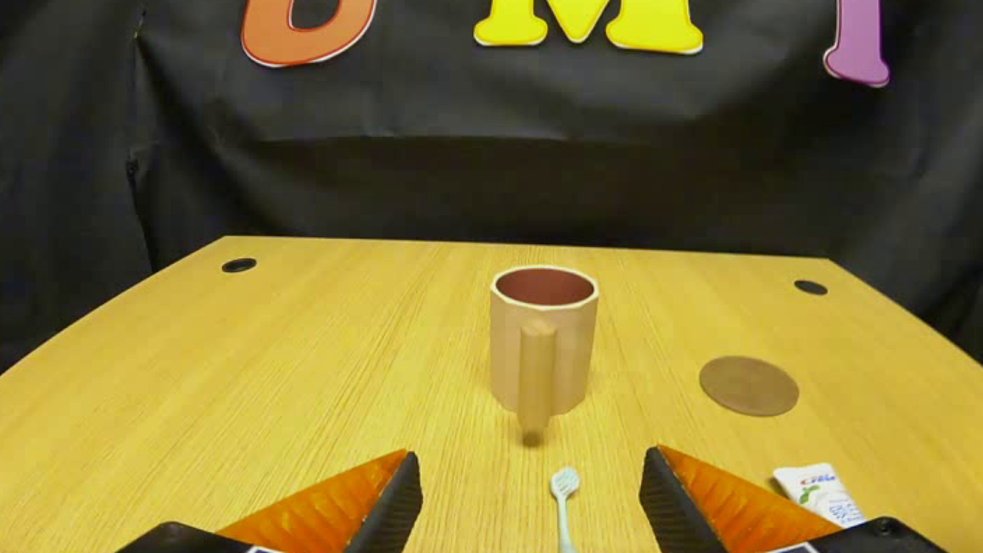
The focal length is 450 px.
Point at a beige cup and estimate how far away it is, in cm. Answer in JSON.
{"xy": [542, 331], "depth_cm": 26.0}
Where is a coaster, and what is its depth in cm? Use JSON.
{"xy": [746, 384], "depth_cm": 34.9}
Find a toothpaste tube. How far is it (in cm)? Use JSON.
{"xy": [809, 482], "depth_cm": 21.5}
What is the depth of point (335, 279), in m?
0.513
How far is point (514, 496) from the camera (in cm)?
23.9
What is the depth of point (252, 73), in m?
0.554
